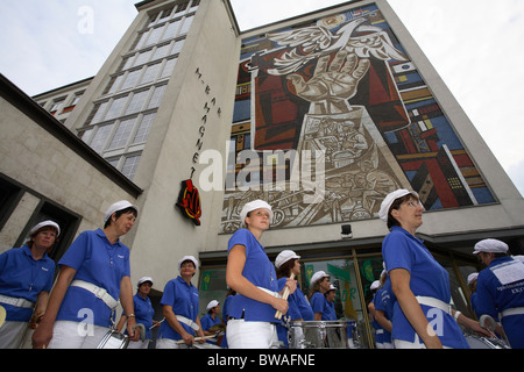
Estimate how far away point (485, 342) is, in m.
1.679
